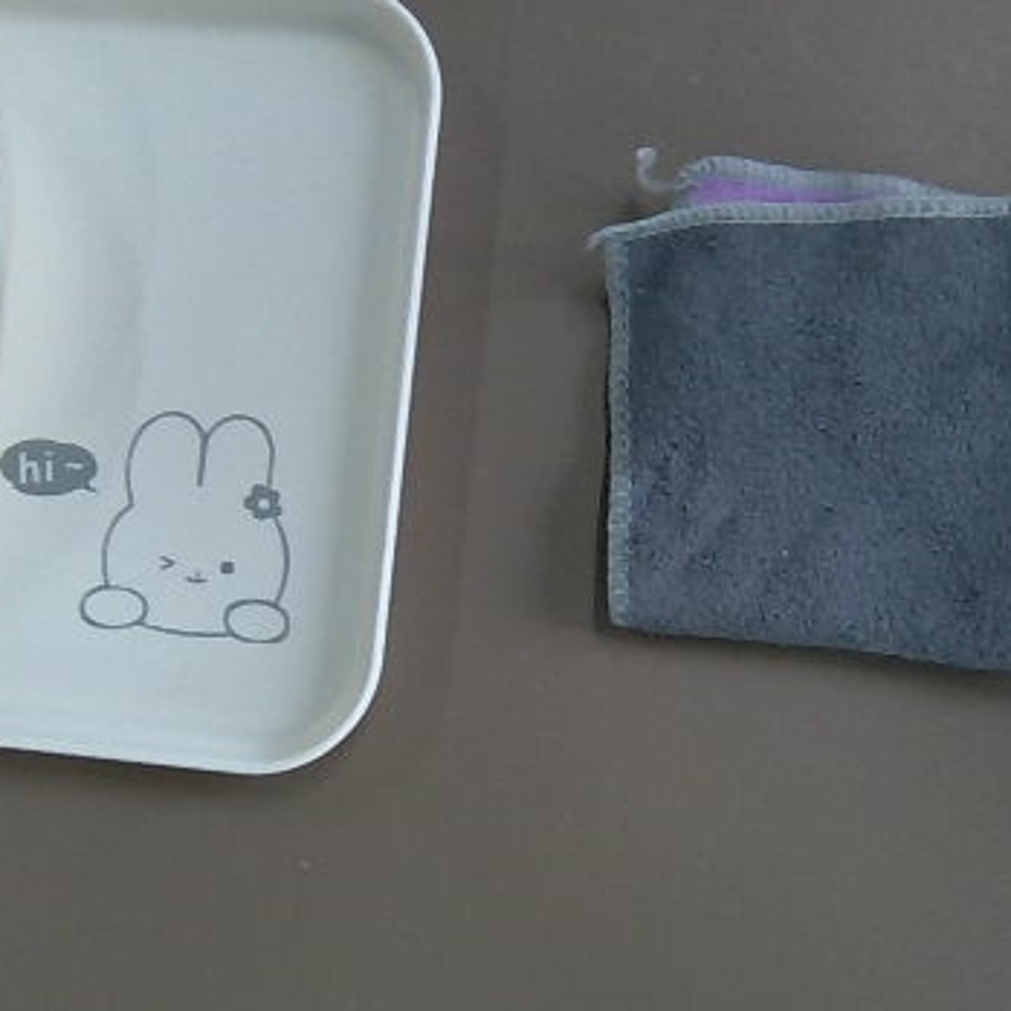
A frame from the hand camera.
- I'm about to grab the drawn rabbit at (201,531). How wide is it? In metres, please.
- 0.050 metres.
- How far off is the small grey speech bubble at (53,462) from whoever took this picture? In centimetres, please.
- 37.8 centimetres.
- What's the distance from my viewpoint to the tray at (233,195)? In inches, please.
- 14.8 inches.
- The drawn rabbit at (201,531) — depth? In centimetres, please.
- 37.2 centimetres.
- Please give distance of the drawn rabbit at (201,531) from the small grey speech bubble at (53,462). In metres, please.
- 0.048 metres.
